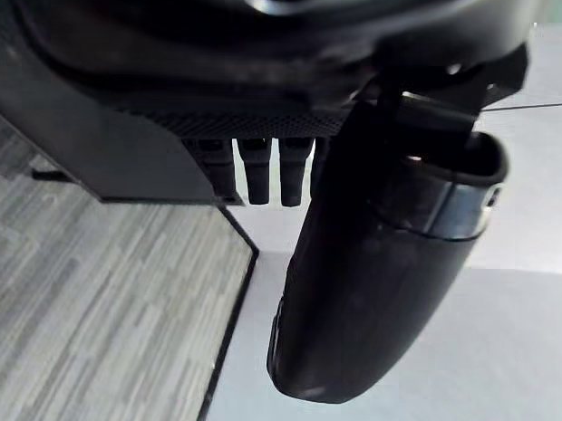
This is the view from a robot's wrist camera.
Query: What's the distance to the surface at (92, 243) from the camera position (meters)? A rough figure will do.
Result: 0.88 meters.
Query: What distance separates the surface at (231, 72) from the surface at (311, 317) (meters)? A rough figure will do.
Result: 0.05 meters.
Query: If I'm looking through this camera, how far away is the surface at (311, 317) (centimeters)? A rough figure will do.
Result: 6 centimeters.
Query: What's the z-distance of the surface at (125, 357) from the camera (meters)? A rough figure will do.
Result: 0.97 meters.
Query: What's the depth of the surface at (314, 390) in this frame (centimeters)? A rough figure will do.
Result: 7 centimeters.
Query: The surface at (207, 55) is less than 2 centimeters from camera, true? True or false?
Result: False.
